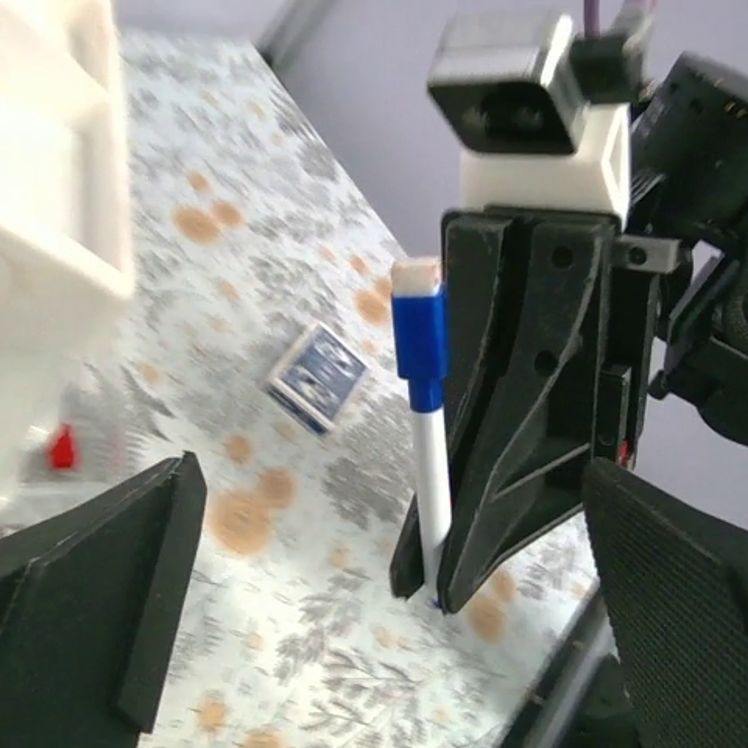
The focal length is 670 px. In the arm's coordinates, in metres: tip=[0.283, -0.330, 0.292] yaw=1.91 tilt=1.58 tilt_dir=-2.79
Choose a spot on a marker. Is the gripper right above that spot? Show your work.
Marker: at (421, 390)
Going straight down, the gripper lands at: (32, 723)
Error right in the picture ~ 0.011 m
Error up in the picture ~ 0.028 m
Picture right, in the arm's axes = (cos(yaw), sin(yaw)) = (cos(1.91), sin(1.91)) = (-0.333, 0.943)
Picture up, in the arm's axes = (-sin(yaw), cos(yaw)) = (-0.943, -0.333)
Move = error right * picture right + error up * picture up = 0.011 * (-0.333, 0.943) + 0.028 * (-0.943, -0.333) = (-0.030, 0.001) m
New position = tip + move = (0.283, -0.330) + (-0.030, 0.001) = (0.253, -0.329) m
Distance to move = sqrt((-0.030)**2 + 0.001**2) = 0.030 m
Lined up (within 0.02 m)? 0.030 >= 0.02, so no
